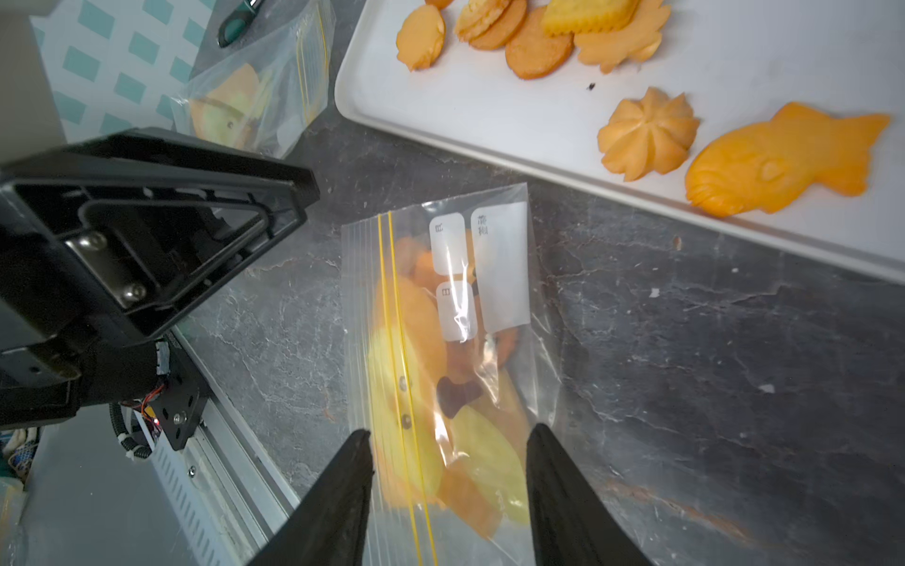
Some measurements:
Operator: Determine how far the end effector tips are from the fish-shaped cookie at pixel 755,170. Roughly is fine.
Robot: 16 centimetres away.
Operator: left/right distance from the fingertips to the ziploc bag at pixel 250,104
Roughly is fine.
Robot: About 22 centimetres to the left.
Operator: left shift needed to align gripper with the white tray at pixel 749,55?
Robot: nope
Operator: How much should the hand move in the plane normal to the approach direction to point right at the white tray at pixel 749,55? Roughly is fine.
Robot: Shift 14 centimetres to the right and 11 centimetres up.
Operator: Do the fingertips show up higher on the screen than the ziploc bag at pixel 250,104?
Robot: Nope.
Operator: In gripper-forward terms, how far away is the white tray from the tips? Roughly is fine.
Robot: 12 centimetres along the approach axis.
